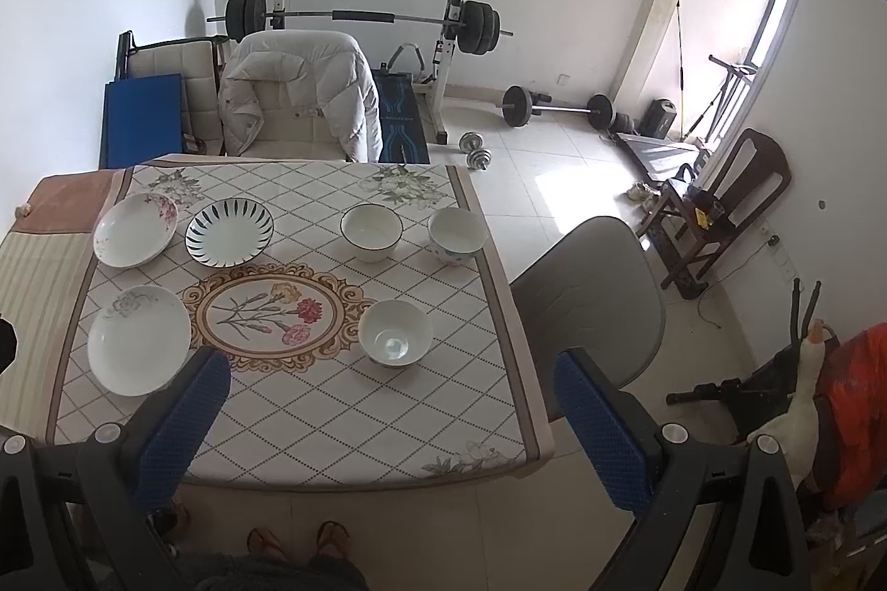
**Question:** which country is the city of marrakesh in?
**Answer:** marrakesh is in morocco.

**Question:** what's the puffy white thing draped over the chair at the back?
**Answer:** it's a padded winter jacket.

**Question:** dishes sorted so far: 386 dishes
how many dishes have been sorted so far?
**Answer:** 386 dishes

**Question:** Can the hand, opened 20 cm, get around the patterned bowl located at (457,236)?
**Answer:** yes

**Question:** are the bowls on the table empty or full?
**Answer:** they all look empty.

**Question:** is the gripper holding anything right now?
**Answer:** no, neither gripper is holding anything.

